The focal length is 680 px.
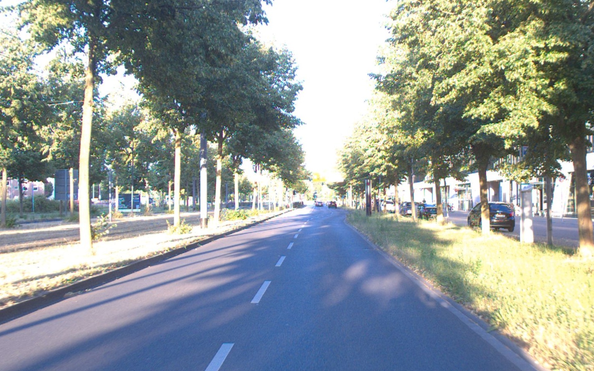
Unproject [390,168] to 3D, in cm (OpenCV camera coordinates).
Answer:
(651, -112, 4661)

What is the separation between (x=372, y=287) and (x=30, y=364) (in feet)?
22.3

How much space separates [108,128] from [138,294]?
4040 centimetres

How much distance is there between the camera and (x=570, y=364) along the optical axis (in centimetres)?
593

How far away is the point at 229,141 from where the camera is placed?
148 ft

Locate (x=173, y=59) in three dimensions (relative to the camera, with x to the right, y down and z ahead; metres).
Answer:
(-2.96, -2.90, 16.54)

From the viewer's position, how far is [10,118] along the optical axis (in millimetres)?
36218

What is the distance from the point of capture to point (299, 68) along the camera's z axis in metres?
36.3

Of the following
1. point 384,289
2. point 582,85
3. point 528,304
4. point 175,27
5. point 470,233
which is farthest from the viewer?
point 470,233

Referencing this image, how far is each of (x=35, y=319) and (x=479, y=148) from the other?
1879 centimetres

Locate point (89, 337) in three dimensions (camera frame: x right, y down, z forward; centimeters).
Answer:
(-228, 159, 757)

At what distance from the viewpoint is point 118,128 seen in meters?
49.2

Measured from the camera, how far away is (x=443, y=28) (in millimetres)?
13557

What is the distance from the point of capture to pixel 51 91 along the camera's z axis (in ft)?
118

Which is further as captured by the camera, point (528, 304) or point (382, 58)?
point (382, 58)

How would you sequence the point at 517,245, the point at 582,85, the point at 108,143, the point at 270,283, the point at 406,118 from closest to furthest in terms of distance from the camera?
the point at 270,283 → the point at 582,85 → the point at 517,245 → the point at 406,118 → the point at 108,143

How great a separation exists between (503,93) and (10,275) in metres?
11.9

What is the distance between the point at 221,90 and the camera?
90.6 ft

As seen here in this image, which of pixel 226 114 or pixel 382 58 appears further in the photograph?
pixel 226 114

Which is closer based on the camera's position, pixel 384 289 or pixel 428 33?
pixel 384 289

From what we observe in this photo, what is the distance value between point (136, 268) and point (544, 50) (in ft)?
31.4

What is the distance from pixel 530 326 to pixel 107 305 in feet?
18.9

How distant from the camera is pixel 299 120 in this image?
36.8 metres
